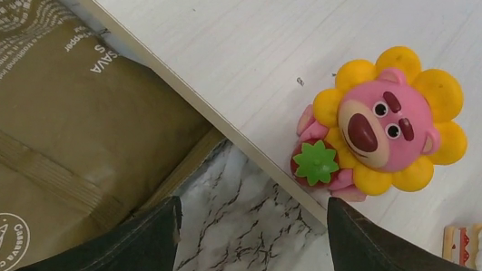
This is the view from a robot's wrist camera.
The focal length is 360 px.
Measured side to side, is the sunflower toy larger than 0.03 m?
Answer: yep
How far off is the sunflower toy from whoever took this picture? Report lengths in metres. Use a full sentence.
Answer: Judging by eye, the sunflower toy is 0.128 m from the camera.
